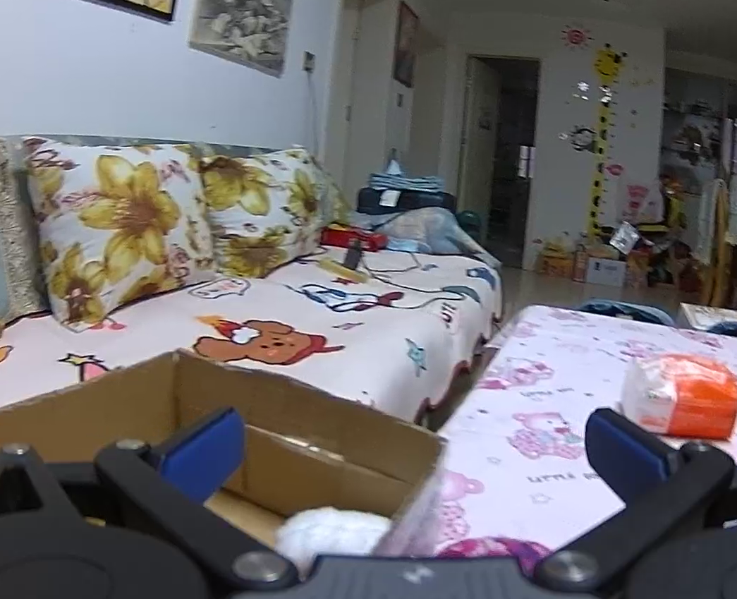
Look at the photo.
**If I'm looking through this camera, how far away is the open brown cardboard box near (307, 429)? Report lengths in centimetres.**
30.0

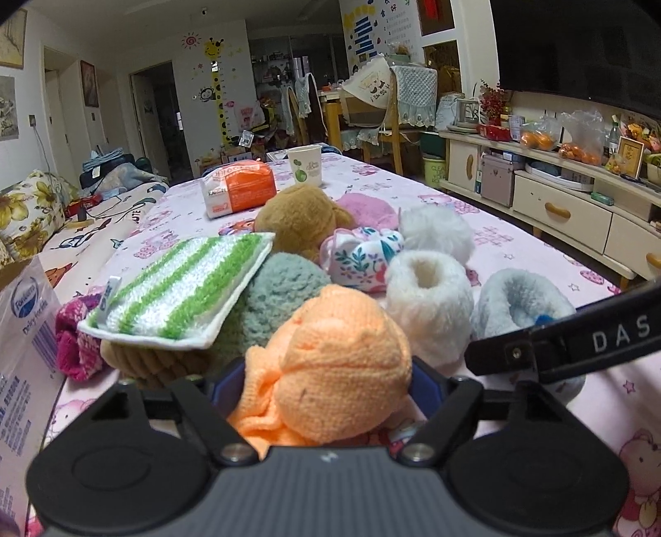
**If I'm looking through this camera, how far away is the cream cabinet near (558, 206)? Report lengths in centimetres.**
91.1

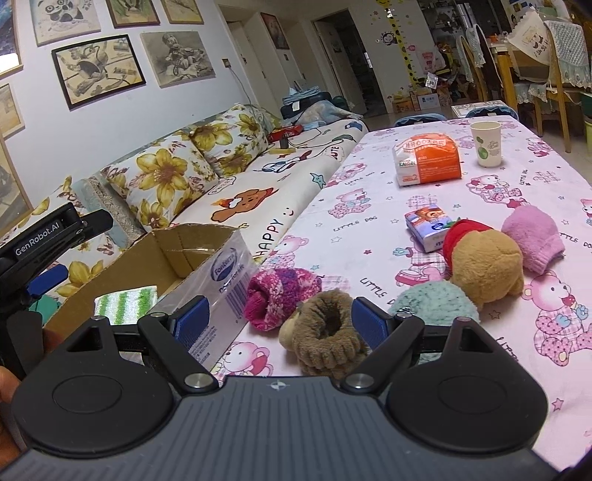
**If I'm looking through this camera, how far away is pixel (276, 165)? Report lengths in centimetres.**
124.1

